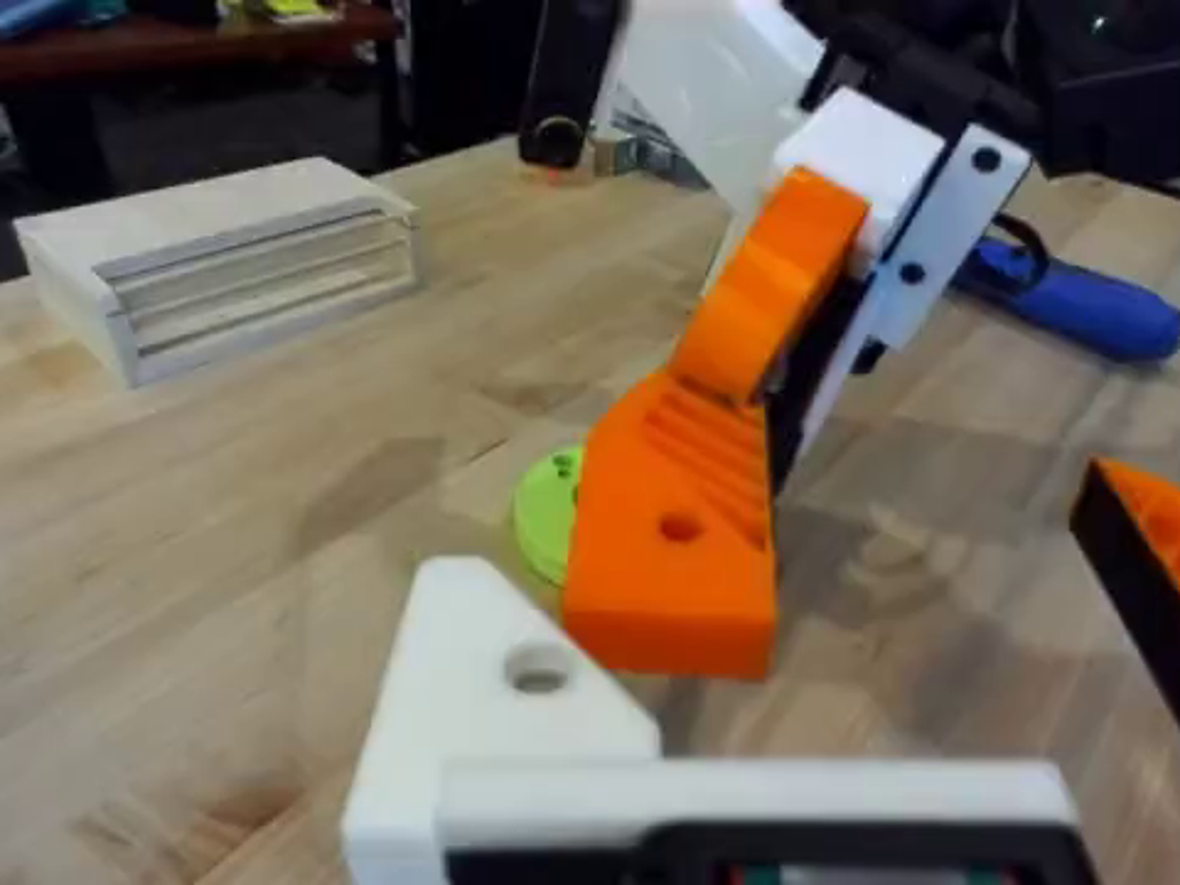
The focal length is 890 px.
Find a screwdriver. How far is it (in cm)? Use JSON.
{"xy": [1095, 308], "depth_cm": 57.8}
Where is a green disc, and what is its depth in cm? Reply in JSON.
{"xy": [549, 487], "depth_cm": 40.2}
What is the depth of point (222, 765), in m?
0.301
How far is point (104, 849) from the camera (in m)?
0.276
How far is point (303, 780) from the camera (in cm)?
30.0
